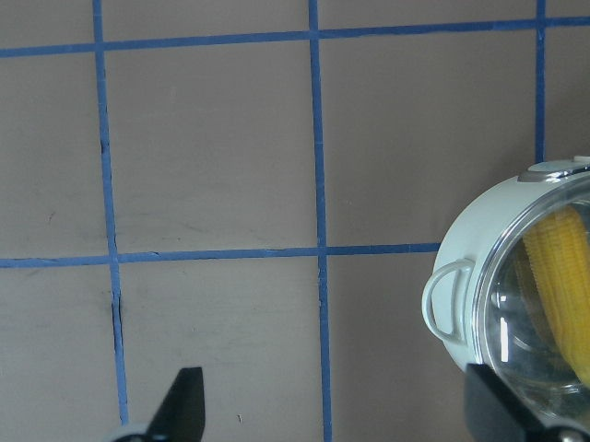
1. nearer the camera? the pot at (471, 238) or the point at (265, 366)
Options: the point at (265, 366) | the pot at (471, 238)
the pot at (471, 238)
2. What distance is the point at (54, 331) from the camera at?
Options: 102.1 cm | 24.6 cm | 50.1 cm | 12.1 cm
50.1 cm
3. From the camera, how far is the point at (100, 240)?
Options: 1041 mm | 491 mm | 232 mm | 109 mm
491 mm
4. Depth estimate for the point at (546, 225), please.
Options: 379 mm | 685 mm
379 mm
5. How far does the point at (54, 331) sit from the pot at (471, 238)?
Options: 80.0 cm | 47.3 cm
47.3 cm
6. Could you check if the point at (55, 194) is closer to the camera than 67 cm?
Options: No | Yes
Yes
